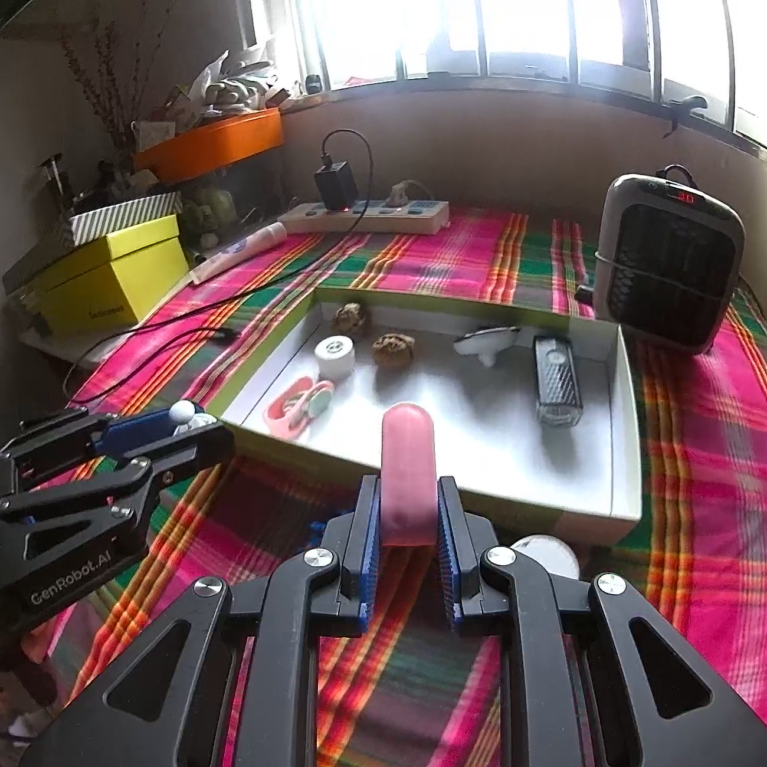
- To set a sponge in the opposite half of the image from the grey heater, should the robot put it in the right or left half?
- Left.
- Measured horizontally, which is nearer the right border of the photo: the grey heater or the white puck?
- The grey heater.
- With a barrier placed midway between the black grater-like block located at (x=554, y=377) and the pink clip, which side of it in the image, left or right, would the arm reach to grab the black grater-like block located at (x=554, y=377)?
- Right.
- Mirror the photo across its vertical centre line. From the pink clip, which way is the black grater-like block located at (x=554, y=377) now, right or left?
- Left.
